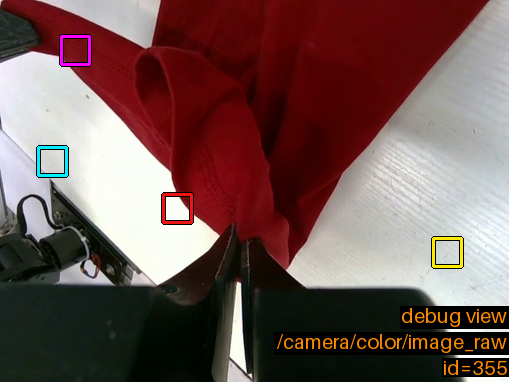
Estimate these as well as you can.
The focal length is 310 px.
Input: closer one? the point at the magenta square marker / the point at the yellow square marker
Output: point at the magenta square marker
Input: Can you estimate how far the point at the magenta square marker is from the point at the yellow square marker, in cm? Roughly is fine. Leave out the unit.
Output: 28
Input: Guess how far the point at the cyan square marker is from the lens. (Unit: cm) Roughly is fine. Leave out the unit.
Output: 52
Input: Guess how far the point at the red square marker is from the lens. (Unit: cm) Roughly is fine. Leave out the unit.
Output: 38
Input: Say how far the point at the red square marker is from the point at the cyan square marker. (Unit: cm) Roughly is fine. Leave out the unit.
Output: 29
